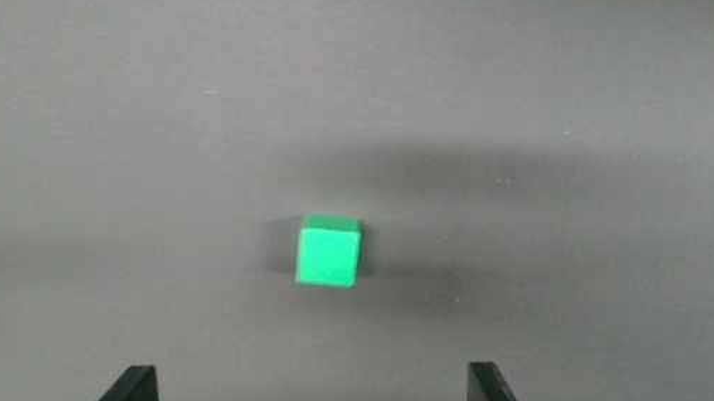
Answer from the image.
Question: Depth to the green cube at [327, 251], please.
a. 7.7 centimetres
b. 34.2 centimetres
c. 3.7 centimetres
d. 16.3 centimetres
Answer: b.

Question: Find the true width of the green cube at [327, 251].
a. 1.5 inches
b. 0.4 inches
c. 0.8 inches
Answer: a.

